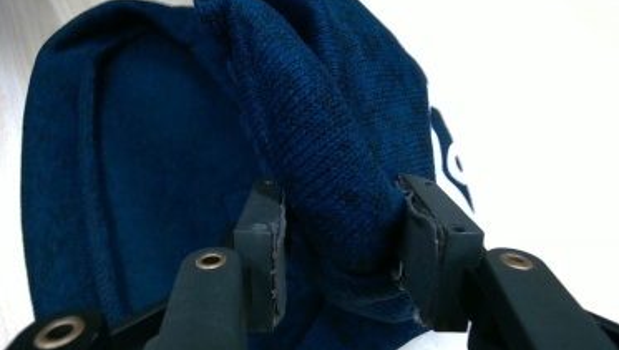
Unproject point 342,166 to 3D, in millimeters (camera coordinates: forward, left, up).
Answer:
(85, -8, 2)

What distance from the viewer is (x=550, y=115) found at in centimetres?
22.9

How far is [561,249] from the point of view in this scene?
0.188m

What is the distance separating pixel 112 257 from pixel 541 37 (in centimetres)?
30.9

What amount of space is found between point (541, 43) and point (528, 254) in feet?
0.822

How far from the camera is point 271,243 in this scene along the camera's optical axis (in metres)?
0.074

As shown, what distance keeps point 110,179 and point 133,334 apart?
138 mm

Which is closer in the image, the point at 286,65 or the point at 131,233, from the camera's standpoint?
the point at 286,65

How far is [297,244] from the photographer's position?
0.362 ft

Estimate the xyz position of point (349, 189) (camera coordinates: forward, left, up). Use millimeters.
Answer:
(85, -9, -4)

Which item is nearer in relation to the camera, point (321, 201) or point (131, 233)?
point (321, 201)

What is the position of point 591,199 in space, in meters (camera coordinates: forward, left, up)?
(0.203, -0.161, -0.014)

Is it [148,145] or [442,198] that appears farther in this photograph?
[148,145]

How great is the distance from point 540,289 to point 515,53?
0.792 ft

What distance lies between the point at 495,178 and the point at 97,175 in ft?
0.698

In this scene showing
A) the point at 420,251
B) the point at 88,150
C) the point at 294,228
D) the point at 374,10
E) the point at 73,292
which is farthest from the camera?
the point at 374,10

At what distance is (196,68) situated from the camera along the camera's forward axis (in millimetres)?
208

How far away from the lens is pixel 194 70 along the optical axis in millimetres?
208

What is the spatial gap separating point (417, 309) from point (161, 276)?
123 mm

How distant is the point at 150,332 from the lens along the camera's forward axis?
6.6 centimetres

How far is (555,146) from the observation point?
0.714 ft

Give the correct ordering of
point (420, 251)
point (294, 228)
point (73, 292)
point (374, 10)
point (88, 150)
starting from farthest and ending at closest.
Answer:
point (374, 10) → point (88, 150) → point (73, 292) → point (294, 228) → point (420, 251)

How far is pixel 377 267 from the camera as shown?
0.314 ft
